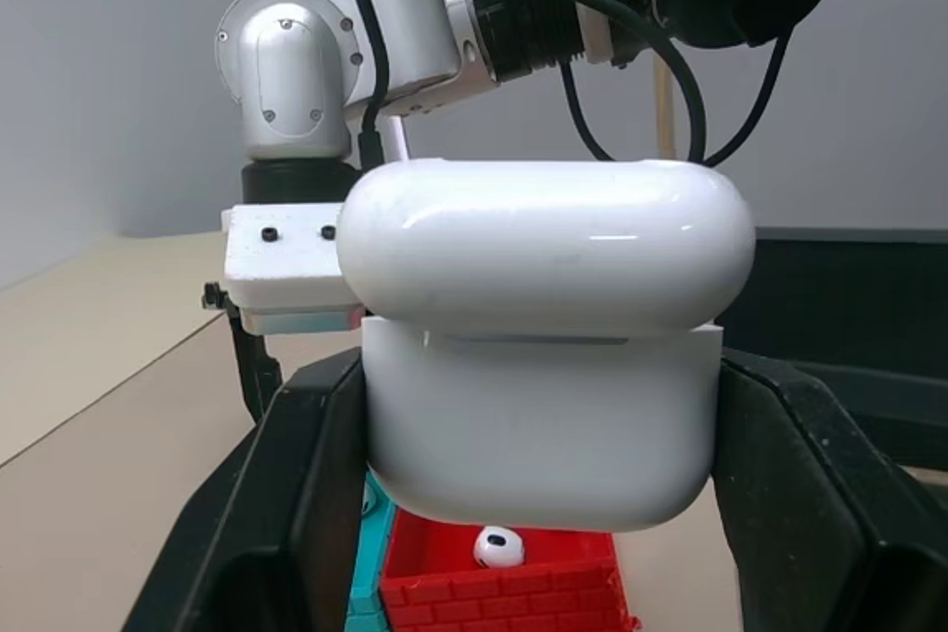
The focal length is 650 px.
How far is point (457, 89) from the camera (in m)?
0.277
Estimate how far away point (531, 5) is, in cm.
25.3
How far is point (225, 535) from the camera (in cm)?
6.2
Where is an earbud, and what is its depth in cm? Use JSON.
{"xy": [500, 547], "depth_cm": 22.3}
